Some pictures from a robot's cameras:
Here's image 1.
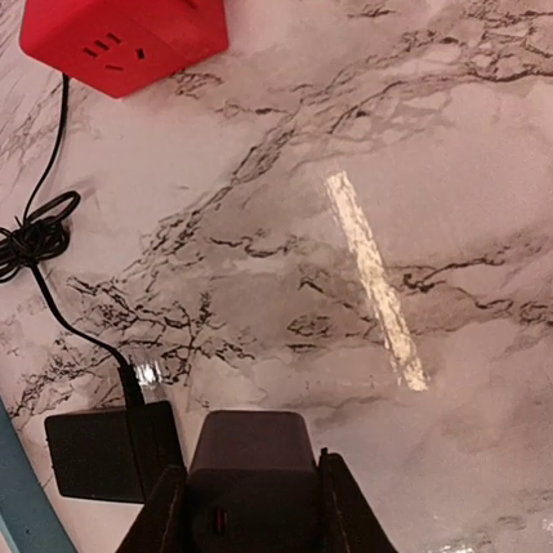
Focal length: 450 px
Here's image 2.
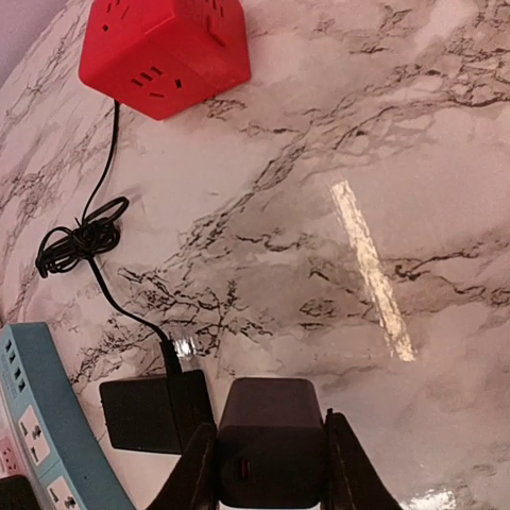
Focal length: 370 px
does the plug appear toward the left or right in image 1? left
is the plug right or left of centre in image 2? left
